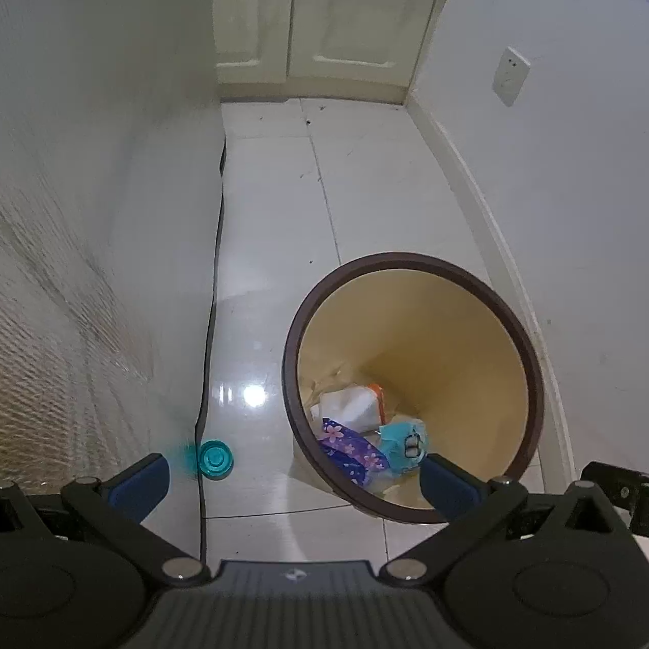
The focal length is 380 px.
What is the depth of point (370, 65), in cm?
75.1
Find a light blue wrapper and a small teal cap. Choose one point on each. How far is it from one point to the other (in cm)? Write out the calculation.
Light blue wrapper: at (405, 440), depth ≈ 47.8 cm
Small teal cap: at (216, 458), depth ≈ 51.6 cm
Gap across the image ≈ 25.6 cm
Depth gap = 51.6 - 47.8 = 3.8 cm
Total distance = √(gap across the image² + depth gap²) = √(25.6² + 3.8²) = 25.9 cm
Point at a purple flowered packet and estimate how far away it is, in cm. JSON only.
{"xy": [348, 446], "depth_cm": 48.4}
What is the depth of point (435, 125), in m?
0.758
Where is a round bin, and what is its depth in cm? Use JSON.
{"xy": [532, 364], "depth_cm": 31.8}
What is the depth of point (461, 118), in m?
0.655
